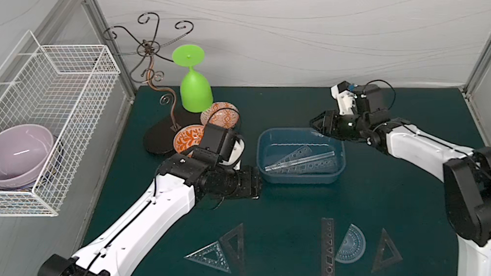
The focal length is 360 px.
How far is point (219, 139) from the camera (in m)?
0.65
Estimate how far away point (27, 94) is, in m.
0.73
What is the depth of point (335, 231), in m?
0.92
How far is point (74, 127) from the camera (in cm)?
65.3
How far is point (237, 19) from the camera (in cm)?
106.4
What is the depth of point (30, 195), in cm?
54.2
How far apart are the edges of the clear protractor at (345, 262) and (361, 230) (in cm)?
8.9
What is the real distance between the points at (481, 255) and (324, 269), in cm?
38.6
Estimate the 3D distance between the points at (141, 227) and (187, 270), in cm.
44.0
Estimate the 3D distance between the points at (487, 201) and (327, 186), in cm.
49.3
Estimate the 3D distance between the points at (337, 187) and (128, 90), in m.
0.78
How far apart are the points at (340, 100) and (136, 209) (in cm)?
56.2
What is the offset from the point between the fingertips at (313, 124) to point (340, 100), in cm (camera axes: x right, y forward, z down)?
6.4, -6.1, -6.1
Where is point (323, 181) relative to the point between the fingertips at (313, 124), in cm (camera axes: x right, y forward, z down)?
3.1, 3.5, 16.1
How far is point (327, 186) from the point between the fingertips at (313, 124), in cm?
18.1
